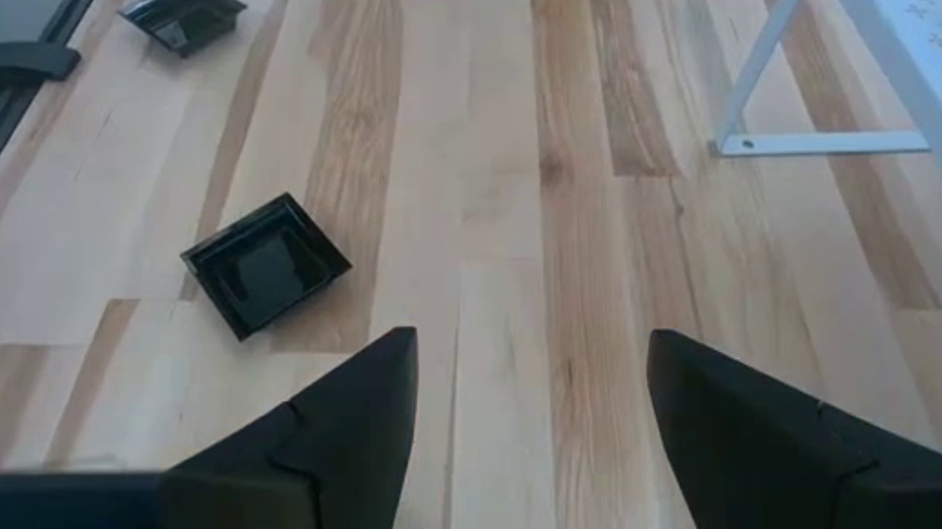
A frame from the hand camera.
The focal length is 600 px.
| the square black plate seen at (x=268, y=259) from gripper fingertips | 23 cm |
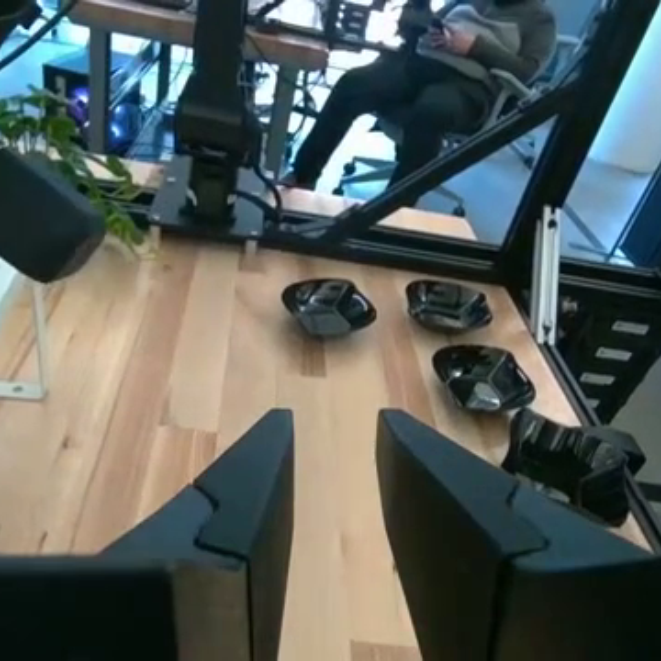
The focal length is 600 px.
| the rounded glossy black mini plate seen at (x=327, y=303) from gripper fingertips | 44 cm |
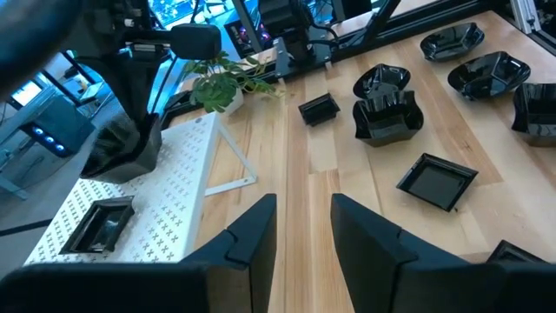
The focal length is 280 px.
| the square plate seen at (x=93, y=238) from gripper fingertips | 27 cm |
